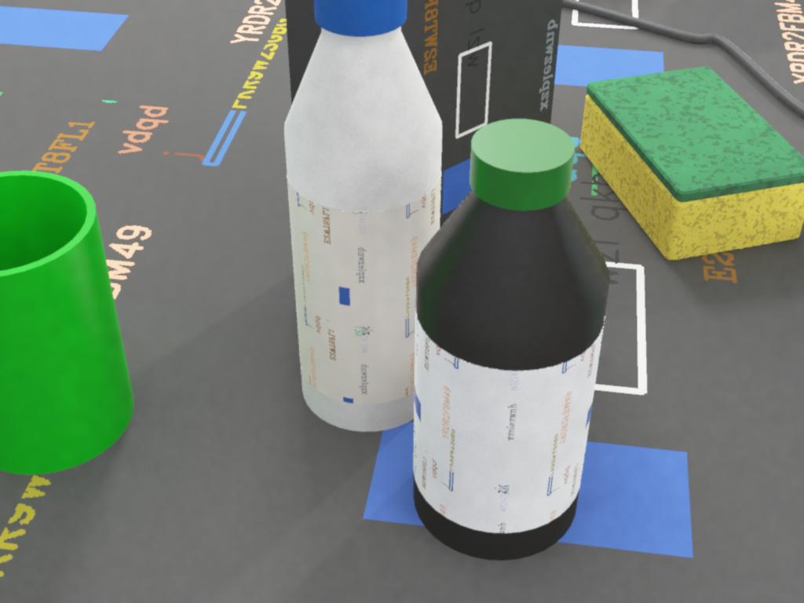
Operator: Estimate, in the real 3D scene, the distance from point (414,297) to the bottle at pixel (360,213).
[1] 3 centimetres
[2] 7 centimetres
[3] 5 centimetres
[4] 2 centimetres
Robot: 3
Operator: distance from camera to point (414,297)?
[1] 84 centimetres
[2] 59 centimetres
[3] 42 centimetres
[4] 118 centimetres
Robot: 3
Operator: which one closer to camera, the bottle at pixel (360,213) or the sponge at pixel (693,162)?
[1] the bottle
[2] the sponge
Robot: 1
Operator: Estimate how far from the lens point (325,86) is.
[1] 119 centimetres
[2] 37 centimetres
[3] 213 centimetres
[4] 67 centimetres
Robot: 2
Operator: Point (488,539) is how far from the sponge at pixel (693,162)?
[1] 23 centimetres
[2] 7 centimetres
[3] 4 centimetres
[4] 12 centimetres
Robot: 1
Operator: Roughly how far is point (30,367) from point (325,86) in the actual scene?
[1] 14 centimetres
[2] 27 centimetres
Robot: 1
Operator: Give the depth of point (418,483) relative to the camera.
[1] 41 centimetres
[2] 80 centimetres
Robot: 1
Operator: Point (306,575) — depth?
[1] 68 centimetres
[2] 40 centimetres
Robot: 2
